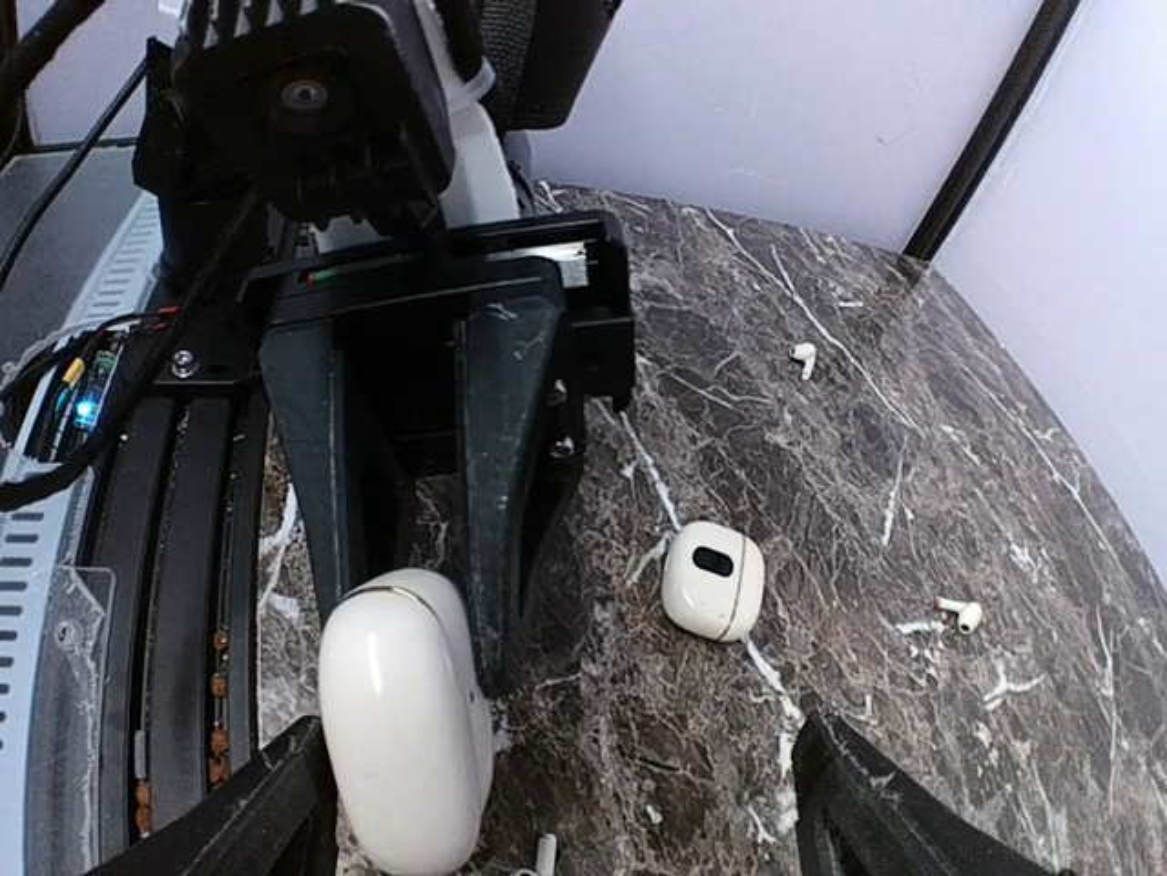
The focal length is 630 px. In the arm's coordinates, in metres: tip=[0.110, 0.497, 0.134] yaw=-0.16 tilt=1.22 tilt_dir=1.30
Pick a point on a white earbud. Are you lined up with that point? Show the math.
White earbud: pixel (970, 612)
Spot straight below the gripper: (466, 836)
Offset right in the image ~ 0.267 m
Offset up in the image ~ 0.103 m
Image right, in the arm's axes = (cos(yaw), sin(yaw)) = (cos(-0.16), sin(-0.16)) = (0.987, -0.159)
Image up, in the arm's axes = (-sin(yaw), cos(yaw)) = (0.159, 0.987)
Move = offset right * image right + offset up * image up = 0.267 * (0.987, -0.159) + 0.103 * (0.159, 0.987) = (0.280, 0.059) m
New position = tip + move = (0.110, 0.497) + (0.280, 0.059) = (0.390, 0.556) m
Length of the move = sqrt(0.280**2 + 0.059**2) = 0.286 m
Lined up (within 0.02 m)? 0.286 >= 0.02, so no
